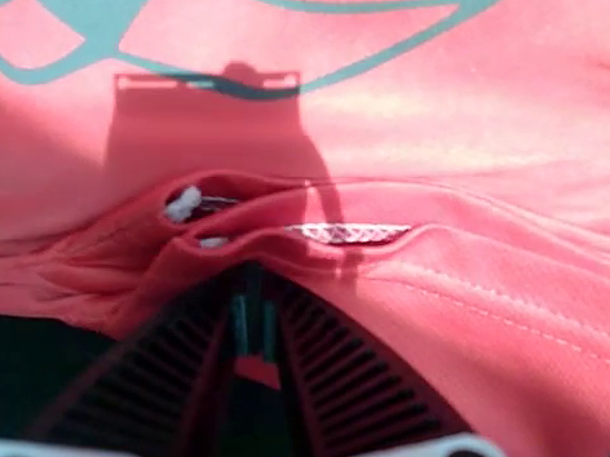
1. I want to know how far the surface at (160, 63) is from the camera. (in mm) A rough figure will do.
The camera is 117 millimetres from the surface at (160, 63).
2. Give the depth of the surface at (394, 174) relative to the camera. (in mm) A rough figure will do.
About 126 millimetres.
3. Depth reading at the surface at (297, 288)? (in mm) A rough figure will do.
Close to 123 millimetres.
